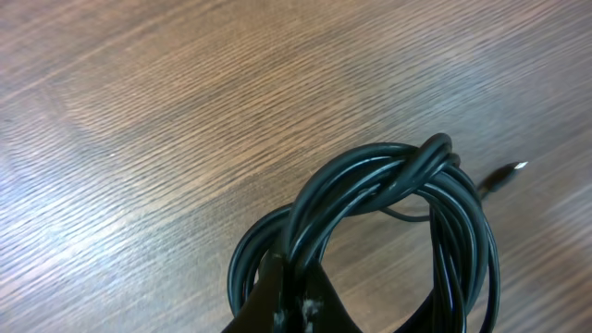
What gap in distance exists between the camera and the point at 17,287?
6.49 inches

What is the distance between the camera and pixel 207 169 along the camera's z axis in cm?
17.8

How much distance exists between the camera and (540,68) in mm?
207

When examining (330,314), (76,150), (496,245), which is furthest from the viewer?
(496,245)

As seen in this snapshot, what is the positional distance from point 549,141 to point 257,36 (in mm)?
211

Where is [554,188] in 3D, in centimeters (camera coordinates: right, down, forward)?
(17.9, 1.4, 20.6)

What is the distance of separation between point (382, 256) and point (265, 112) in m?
0.117

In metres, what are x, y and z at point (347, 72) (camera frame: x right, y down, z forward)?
(0.032, -0.060, 0.190)

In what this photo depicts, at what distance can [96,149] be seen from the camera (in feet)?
0.562

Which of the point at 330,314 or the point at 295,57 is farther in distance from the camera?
the point at 295,57

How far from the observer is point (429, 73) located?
0.197 metres

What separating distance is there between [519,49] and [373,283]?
7.41 inches

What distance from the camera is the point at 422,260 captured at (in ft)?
0.634

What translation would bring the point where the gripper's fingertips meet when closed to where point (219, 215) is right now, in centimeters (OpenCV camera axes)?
(-4.5, -0.5, 8.3)

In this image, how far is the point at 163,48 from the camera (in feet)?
0.581

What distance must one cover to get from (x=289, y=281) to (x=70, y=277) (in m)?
0.154

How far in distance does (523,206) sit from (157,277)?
240mm

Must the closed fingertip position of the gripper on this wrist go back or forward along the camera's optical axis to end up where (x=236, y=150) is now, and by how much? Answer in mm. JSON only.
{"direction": "forward", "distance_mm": 85}

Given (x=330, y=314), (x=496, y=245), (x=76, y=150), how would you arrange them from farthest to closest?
(x=496, y=245), (x=76, y=150), (x=330, y=314)

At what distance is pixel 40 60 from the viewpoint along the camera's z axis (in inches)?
6.65

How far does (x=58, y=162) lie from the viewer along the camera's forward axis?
0.169 metres

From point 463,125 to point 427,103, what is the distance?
0.029 meters

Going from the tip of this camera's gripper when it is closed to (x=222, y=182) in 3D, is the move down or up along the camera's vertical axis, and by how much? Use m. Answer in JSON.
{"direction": "up", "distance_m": 0.025}

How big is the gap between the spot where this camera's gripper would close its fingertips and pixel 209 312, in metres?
0.109

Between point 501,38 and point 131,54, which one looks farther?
point 501,38

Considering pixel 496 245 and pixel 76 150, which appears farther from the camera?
pixel 496 245

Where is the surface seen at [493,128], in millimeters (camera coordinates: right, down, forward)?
(133, -27, 201)
